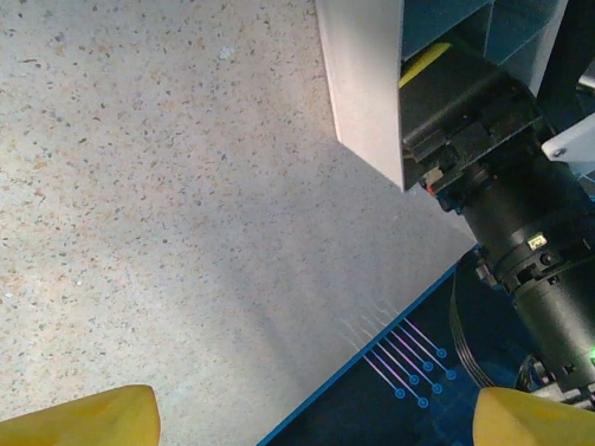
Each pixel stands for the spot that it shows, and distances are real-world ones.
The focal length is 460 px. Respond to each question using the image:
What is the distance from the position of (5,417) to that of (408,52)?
0.371m

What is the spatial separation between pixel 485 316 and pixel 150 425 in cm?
89.6

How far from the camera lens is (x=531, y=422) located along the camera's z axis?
0.070 m

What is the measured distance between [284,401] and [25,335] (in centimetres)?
48.6

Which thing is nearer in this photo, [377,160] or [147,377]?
[377,160]

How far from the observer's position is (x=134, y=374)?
40.6 centimetres

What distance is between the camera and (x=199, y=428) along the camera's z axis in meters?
0.564

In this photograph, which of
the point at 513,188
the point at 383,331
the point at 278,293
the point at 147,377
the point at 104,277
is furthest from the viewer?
the point at 383,331

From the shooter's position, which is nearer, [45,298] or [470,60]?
[470,60]

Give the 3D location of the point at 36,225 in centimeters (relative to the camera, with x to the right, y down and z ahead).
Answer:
(-14.6, 0.1, 26.0)

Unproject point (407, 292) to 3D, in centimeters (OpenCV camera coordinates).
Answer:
(19.0, 12.1, 78.7)

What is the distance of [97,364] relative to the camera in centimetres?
36.5

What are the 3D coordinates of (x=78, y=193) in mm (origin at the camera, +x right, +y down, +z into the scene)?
(-125, -17, 266)

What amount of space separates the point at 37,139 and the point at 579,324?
268 mm

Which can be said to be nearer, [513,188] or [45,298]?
[513,188]

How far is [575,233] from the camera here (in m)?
0.208

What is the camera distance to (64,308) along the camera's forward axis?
1.011 ft

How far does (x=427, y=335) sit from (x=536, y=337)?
0.698 meters

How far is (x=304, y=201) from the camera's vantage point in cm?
41.8

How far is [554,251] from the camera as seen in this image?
209mm

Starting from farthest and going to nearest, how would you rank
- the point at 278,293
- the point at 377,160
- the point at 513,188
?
the point at 278,293, the point at 377,160, the point at 513,188

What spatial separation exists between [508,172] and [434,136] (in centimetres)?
4.6

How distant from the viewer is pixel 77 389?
1.207ft
